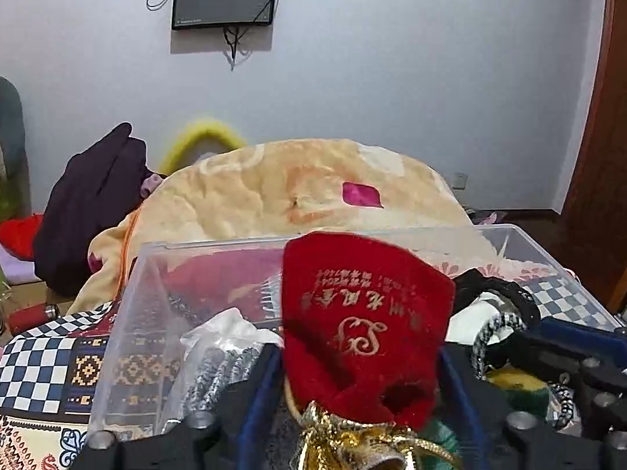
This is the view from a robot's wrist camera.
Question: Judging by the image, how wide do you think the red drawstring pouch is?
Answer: Approximately 5 cm.

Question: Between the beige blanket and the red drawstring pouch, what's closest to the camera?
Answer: The red drawstring pouch.

